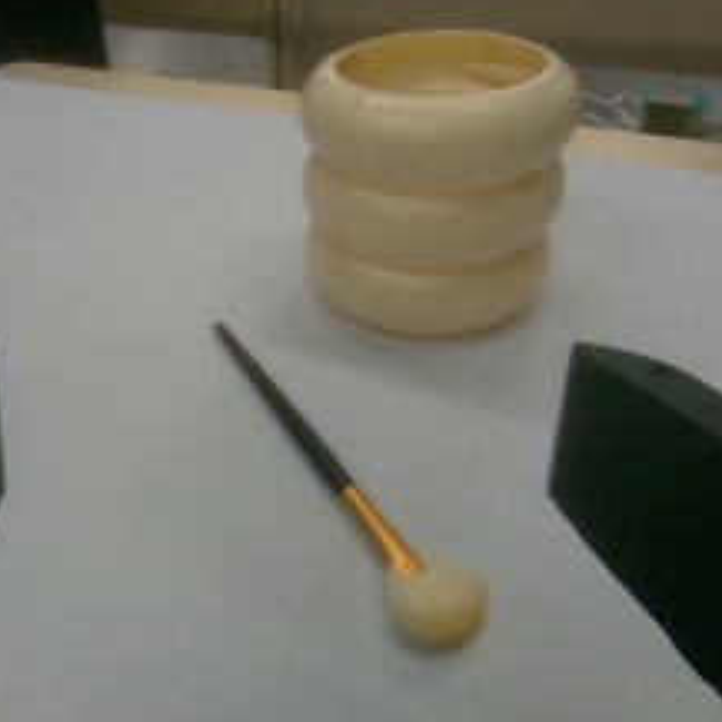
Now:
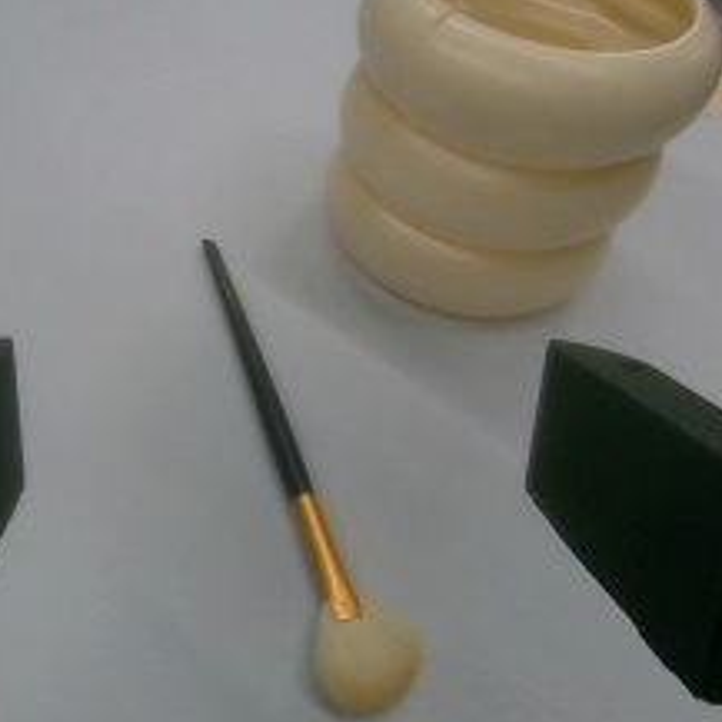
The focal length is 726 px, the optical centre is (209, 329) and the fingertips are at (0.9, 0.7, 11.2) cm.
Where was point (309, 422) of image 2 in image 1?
[338, 436]
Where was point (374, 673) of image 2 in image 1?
[450, 608]
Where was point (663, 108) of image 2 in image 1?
[547, 122]
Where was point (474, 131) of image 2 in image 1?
[409, 171]
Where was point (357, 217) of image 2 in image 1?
[337, 275]
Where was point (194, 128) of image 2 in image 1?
[185, 249]
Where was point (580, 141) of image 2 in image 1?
[492, 159]
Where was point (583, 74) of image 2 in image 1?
[477, 111]
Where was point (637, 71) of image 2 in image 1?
[516, 102]
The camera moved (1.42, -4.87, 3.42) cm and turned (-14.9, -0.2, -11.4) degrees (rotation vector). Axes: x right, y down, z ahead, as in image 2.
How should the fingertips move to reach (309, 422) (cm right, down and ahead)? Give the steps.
In image 1: (338, 436)
Lens distortion: small
With the camera's turn undone = (338, 436) rotated by (14.9, 0.2, 11.4) degrees = (335, 271)
Disparity in y = 271 − 422 = -151 px
Pixels from centre = 271 − 329 = -58 px
Depth = (focal length × move down − pixels from centre × move ahead) / disparity = (726 × (-4.87) − (-58) × 3.42) / (-151) = (-3535.62 − (-198.36)) / (-151) = -3337.26 / (-151) = 22.1 cm
Right of the camera = (x − centre x) × depth / focal length = (309 − 209) × 22.1 / 726 = 3.0 cm
Down from the camera = (y − centre y) × depth / focal length = (422 − 329) × 22.1 / 726 = 2.8 cm
From the fingertips = (right, down, depth) − fingertips = (3.0, 2.8, 22.1) − (0.9, 0.7, 11.2) = (2.1, 2.1, 10.9) cm
Between the fingers? no
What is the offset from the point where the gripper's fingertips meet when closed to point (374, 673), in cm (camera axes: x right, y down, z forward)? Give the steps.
In image 1: (450, 608)
Lens distortion: small
With the camera's turn undone = (450, 608) rotated by (14.9, 0.2, 11.4) degrees = (398, 447)
Disparity in y = 447 − 673 = -226 px
Pixels from centre = 447 − 329 = 118 px
Depth = (focal length × move down − pixels from centre × move ahead) / disparity = (726 × (-4.87) − 118 × 3.42) / (-226) = (-3535.62 − 403.56) / (-226) = -3939.18 / (-226) = 17.4 cm
Right of the camera = (x − centre x) × depth / focal length = (374 − 209) × 17.4 / 726 = 4.0 cm
Down from the camera = (y − centre y) × depth / focal length = (673 − 329) × 17.4 / 726 = 8.2 cm
From the fingertips = (right, down, depth) − fingertips = (4.0, 8.2, 17.4) − (0.9, 0.7, 11.2) = (3.1, 7.5, 6.2) cm
Between the fingers? no
